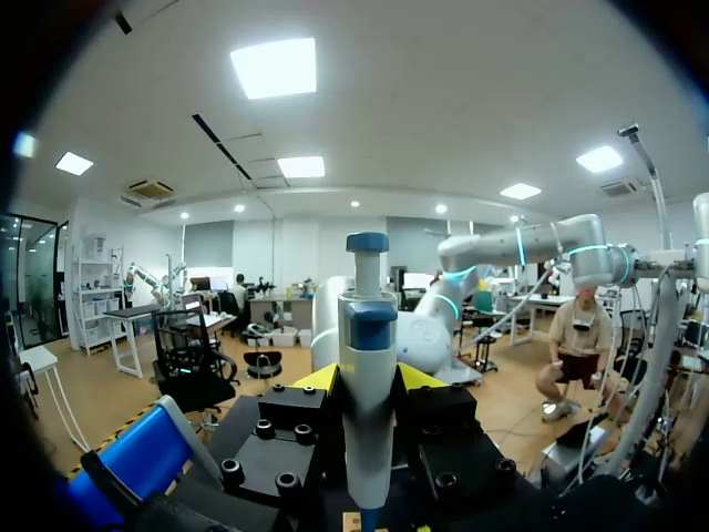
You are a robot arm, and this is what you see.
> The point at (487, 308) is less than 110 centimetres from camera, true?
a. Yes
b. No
b. No
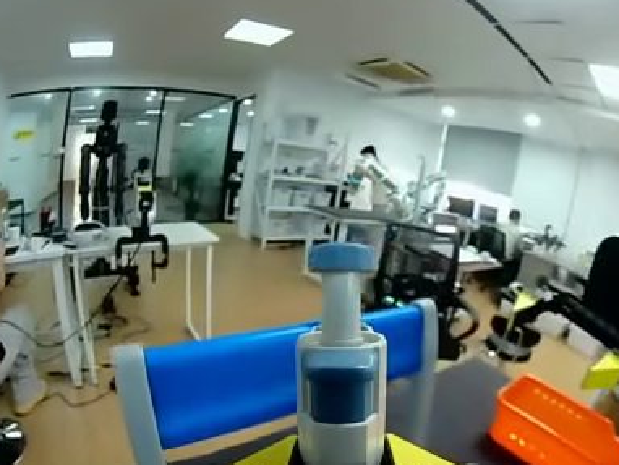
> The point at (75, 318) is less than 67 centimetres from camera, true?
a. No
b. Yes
a. No
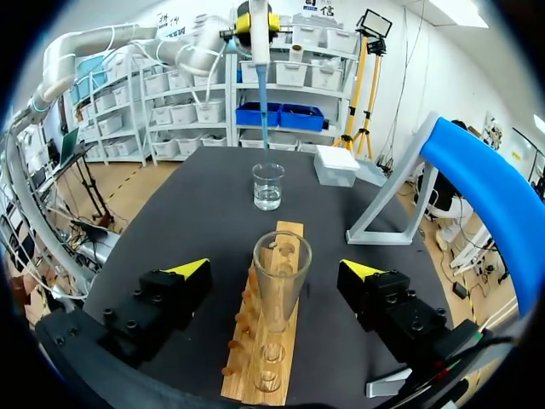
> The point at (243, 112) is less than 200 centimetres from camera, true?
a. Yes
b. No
a. Yes
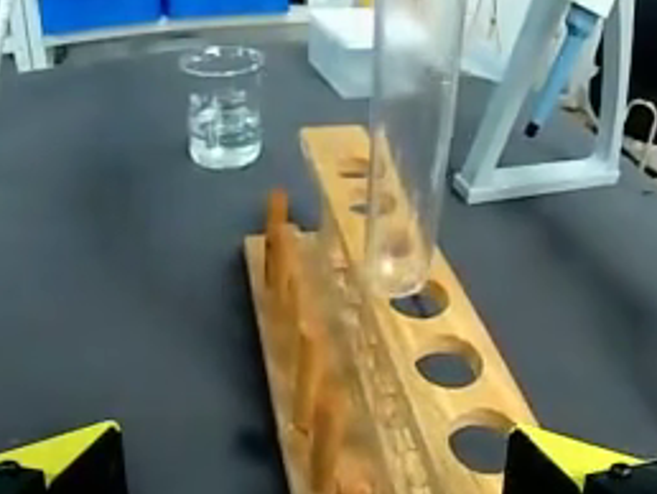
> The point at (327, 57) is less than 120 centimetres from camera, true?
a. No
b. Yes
b. Yes
